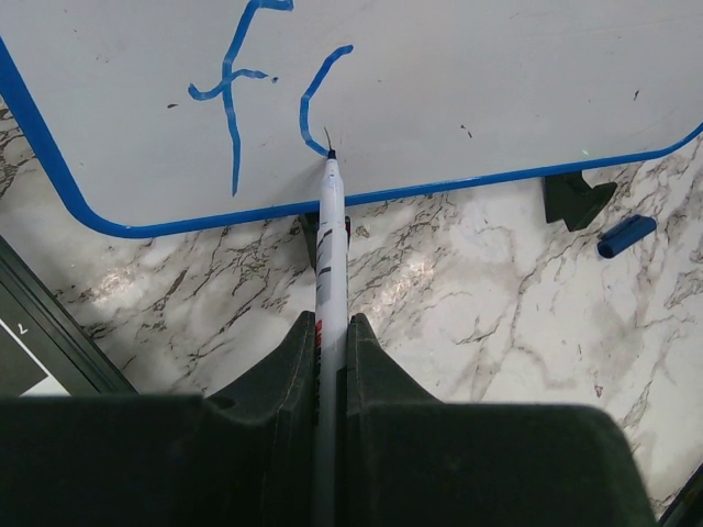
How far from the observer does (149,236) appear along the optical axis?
15.7 centimetres

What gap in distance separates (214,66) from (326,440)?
0.101 metres

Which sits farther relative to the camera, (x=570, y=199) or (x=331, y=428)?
(x=570, y=199)

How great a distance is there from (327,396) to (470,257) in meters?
0.145

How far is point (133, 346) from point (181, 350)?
0.018m

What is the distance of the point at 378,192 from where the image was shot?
18.0cm

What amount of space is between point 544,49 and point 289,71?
91 millimetres

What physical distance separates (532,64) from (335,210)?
89mm

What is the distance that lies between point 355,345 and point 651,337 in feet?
0.864

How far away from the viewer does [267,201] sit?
6.42 inches

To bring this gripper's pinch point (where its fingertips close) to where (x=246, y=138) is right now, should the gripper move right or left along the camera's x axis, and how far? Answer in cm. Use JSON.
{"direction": "left", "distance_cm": 2.8}

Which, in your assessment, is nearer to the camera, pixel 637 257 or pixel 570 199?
pixel 570 199

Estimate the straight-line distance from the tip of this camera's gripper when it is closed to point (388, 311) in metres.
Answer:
0.067

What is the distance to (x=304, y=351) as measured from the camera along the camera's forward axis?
10.6cm

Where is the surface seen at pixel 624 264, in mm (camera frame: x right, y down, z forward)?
(173, -3, 273)

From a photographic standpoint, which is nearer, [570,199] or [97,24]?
[97,24]

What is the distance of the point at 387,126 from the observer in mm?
153

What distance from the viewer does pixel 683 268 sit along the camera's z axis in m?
0.294

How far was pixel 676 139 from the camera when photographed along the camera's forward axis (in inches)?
8.95

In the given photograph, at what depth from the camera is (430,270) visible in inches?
8.68

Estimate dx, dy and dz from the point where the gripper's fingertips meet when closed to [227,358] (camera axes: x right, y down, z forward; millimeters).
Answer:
(-48, 20, 35)

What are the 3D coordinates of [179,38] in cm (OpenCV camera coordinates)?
(-4.4, -5.8, 10.7)

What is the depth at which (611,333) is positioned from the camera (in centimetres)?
26.9

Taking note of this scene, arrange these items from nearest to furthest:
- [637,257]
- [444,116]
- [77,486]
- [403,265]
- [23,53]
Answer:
[77,486] < [23,53] < [444,116] < [403,265] < [637,257]

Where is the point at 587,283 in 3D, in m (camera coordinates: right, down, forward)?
(0.142, 0.009, 0.261)

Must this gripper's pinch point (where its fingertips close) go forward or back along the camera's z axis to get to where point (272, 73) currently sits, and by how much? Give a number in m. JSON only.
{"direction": "back", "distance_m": 0.026}

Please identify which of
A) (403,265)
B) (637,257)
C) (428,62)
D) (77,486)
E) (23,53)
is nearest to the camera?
(77,486)
